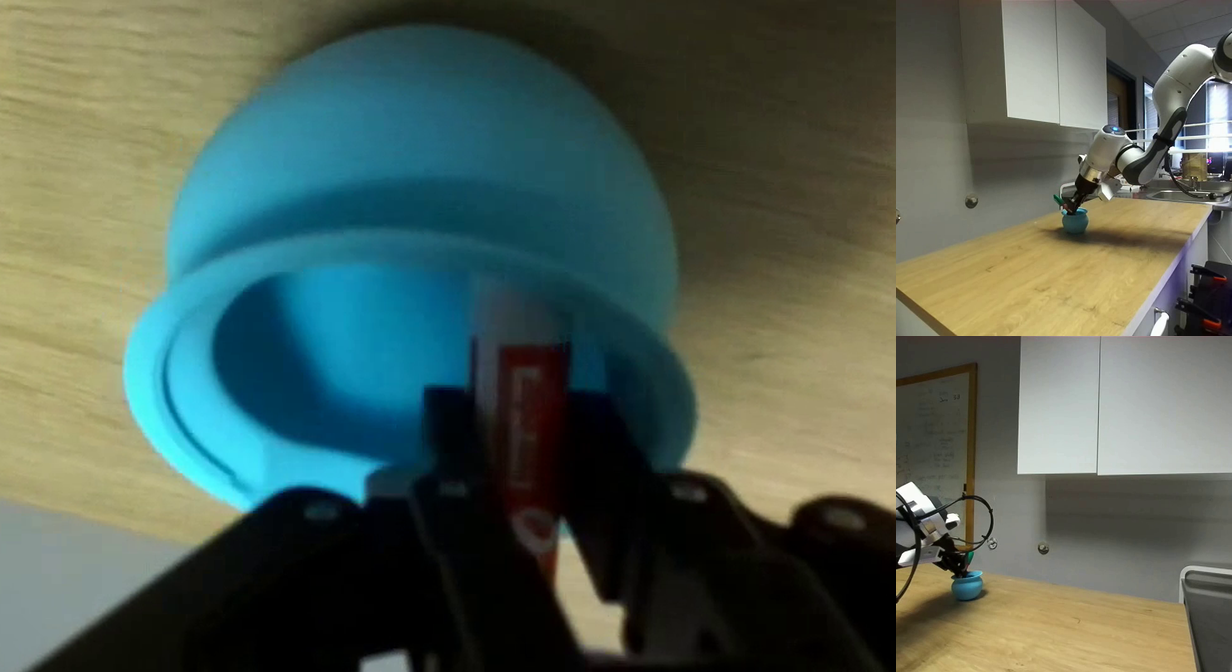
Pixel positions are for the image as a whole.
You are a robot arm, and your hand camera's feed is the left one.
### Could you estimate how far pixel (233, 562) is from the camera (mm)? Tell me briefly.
The picture puts pixel (233, 562) at a depth of 105 millimetres.

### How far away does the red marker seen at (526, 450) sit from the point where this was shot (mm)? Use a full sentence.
From the lens, the red marker seen at (526, 450) is about 158 millimetres away.

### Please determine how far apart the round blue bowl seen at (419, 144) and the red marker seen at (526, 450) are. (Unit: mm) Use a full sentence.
The vector from the round blue bowl seen at (419, 144) to the red marker seen at (526, 450) has a length of 54 millimetres.

